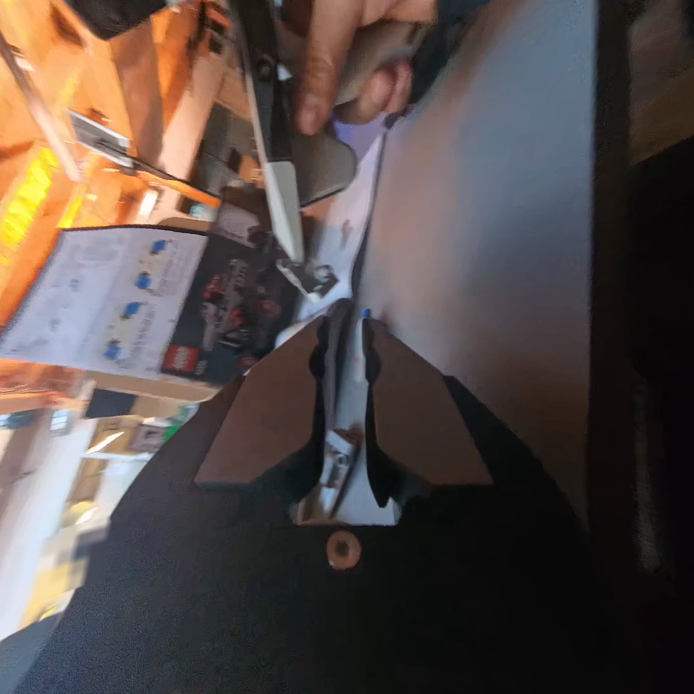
Is distance camera to point <659, 52> smaller than 0.08 metres? Reply YES or NO.
NO
Say which is nearer to the lens: point <21, 277> or point <4, 120>.
point <4, 120>
Which is at a greater distance from the camera, point <625, 180> or point <125, 84>?
point <125, 84>
